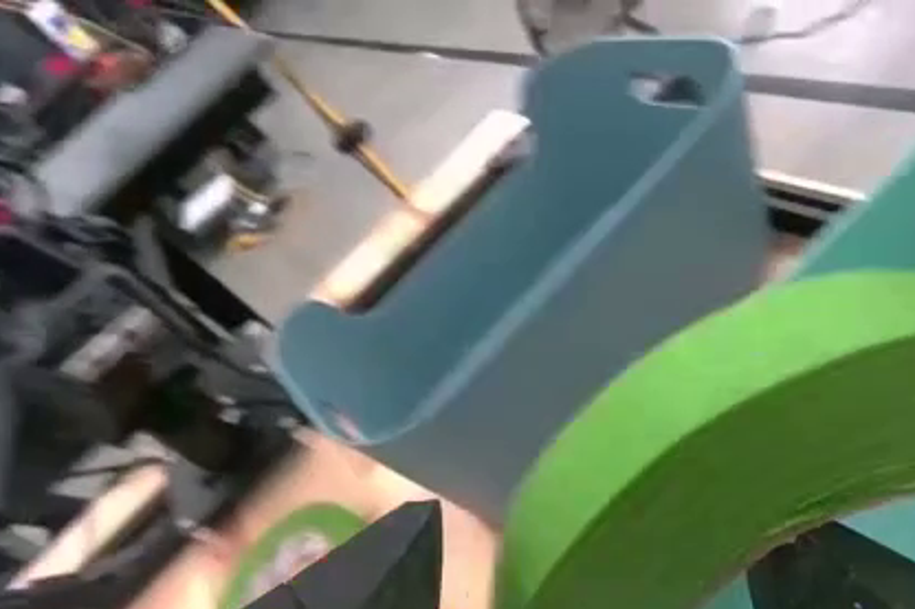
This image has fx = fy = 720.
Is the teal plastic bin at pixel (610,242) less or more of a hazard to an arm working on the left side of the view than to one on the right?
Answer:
Less.
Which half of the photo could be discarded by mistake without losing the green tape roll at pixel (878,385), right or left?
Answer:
Left.
